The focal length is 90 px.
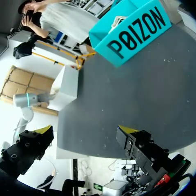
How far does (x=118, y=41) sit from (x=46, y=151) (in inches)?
71.29

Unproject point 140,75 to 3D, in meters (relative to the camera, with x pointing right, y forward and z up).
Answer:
(0.166, 0.298, 0.085)

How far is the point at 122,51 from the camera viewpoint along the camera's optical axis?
31.9 cm

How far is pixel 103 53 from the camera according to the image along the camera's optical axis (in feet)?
1.05

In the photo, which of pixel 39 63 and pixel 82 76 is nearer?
pixel 82 76

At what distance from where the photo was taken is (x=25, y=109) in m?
0.46

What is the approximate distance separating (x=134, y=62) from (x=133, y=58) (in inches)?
0.96

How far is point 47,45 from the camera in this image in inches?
68.17

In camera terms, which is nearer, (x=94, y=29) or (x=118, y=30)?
(x=118, y=30)

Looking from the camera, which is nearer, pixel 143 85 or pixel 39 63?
pixel 143 85

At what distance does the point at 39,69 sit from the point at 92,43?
75.54 inches

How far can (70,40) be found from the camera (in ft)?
6.21

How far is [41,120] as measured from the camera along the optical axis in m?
1.34

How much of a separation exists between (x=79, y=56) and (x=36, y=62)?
1165 mm

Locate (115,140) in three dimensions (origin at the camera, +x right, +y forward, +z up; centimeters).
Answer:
(7.1, 29.8, -16.0)

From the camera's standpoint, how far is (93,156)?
0.34 meters

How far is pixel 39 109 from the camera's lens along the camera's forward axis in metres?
1.28
